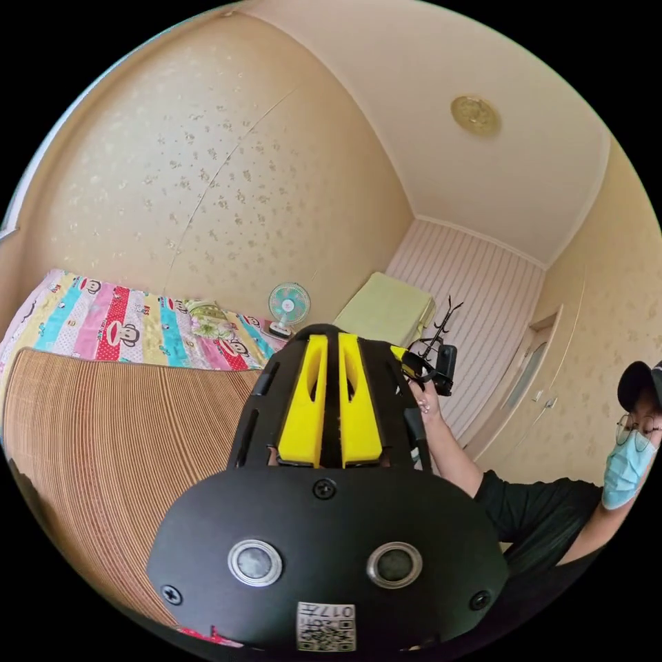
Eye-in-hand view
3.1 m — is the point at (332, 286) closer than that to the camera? Yes
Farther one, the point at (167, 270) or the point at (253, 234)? The point at (253, 234)
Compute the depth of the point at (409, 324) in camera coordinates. Roughly 2.40 m
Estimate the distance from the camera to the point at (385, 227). Roughly 2.52 m
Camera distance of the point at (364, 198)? Roughly 1.97 m
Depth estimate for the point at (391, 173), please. Roughly 2.02 m
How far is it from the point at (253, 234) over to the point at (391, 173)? Roughly 2.07 m
